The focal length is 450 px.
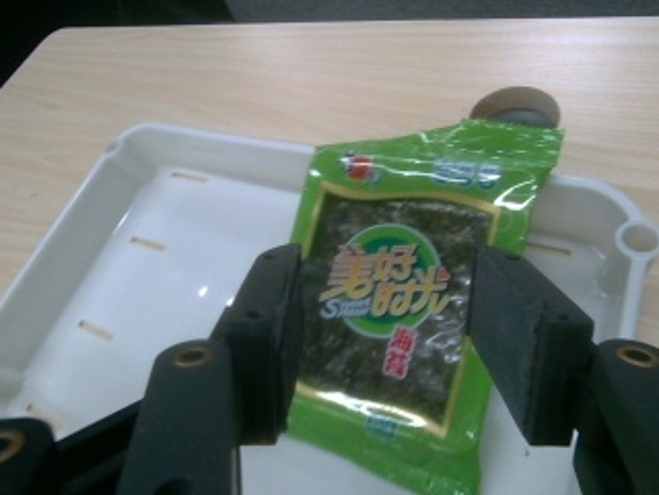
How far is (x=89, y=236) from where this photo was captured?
1.003 ft

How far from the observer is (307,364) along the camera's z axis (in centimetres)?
20.1

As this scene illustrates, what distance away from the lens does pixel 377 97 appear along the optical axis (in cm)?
29.6

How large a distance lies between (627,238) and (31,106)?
0.526 metres

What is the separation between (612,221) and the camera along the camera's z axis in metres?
0.179

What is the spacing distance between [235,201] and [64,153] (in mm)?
208

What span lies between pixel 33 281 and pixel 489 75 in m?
0.309

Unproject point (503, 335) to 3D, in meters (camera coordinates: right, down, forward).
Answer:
(0.033, 0.017, 0.084)

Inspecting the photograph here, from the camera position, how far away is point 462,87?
0.275 metres

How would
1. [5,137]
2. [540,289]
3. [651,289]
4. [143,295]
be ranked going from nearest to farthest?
[540,289] → [651,289] → [143,295] → [5,137]

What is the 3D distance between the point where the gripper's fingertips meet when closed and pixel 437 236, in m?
0.085

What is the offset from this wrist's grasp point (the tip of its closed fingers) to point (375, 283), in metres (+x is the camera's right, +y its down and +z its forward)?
(0.008, 0.009, 0.085)

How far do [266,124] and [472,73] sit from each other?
0.471 ft

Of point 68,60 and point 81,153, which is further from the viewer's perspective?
point 68,60

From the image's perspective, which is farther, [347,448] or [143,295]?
[143,295]

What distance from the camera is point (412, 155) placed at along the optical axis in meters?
0.199

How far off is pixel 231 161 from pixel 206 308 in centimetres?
9.4

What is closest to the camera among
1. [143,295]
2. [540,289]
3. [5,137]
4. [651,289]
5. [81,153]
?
[540,289]

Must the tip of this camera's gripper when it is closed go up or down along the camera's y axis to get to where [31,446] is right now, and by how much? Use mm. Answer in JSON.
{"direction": "down", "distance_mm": 17}

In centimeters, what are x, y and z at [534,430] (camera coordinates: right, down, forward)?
(3.5, 3.1, 7.5)

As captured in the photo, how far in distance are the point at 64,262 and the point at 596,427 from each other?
0.312 metres

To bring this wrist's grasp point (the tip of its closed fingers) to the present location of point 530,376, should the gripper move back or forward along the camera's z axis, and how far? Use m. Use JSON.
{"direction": "back", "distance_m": 0.038}

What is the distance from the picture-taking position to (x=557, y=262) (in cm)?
20.3

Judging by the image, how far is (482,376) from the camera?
16.9 cm

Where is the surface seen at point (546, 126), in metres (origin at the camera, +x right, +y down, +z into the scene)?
(0.120, -0.067, 0.242)

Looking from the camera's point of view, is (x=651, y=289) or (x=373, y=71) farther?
(x=373, y=71)

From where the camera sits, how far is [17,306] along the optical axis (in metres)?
0.276
